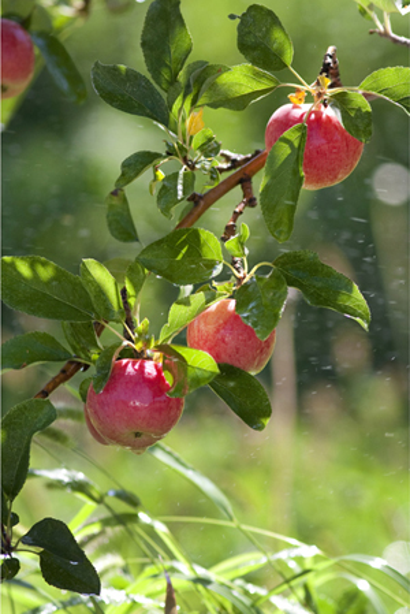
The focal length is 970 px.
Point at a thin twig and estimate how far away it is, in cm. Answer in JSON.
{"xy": [185, 223], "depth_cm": 71.3}
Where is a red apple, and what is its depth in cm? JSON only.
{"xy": [319, 144], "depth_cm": 67.4}
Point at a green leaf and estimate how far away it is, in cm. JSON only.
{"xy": [283, 182], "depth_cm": 63.3}
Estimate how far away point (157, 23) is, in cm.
67.2
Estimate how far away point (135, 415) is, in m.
0.645
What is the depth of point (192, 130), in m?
0.702
